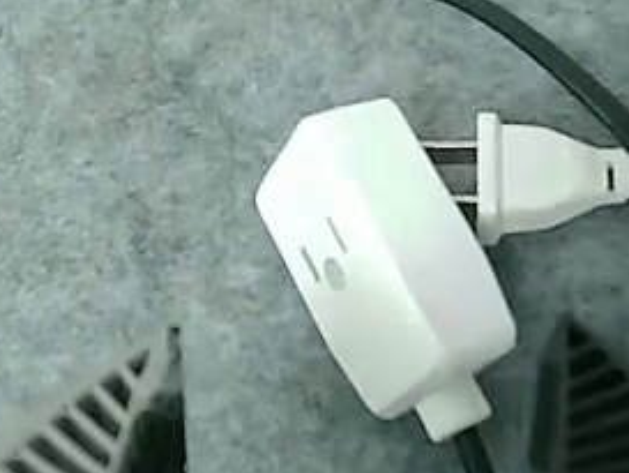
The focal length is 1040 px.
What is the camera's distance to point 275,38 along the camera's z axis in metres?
0.230

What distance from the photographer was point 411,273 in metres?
0.170

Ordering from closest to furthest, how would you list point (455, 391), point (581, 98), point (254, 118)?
1. point (455, 391)
2. point (581, 98)
3. point (254, 118)

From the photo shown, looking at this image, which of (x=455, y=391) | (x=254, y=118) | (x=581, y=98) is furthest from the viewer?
(x=254, y=118)

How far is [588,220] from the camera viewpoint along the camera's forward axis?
0.629 feet

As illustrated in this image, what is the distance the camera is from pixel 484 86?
0.686ft

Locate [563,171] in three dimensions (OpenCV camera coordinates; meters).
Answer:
(0.044, -0.012, 0.186)

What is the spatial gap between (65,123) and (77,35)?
25 mm

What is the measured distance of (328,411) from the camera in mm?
192

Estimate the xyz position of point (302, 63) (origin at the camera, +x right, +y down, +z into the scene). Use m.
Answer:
(-0.003, -0.038, 0.225)

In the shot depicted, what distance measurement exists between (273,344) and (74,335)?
0.044m

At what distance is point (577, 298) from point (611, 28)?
0.057 metres

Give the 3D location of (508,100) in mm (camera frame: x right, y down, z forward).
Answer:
(39, -27, 206)

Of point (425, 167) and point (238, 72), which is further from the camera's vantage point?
point (238, 72)

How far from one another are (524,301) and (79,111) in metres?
0.112

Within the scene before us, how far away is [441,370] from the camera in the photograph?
169mm

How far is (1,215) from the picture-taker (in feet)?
0.763

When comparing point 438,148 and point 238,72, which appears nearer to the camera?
point 438,148

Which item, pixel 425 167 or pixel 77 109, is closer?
pixel 425 167

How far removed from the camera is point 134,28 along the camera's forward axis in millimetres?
243

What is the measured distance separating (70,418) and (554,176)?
10.8cm

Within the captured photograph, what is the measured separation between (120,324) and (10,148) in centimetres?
5.7

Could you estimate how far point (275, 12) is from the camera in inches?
9.17
